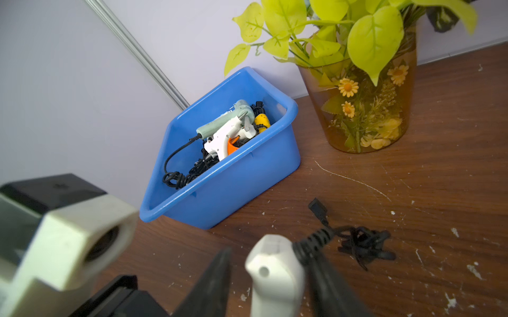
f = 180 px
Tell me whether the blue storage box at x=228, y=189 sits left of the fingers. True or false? True
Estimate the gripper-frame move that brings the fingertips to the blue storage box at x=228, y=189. Left by 6.8 centimeters; down by 10.1 centimeters; forward by 20.3 centimeters
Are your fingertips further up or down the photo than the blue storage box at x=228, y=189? Down
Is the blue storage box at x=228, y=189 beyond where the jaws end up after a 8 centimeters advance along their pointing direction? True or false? True
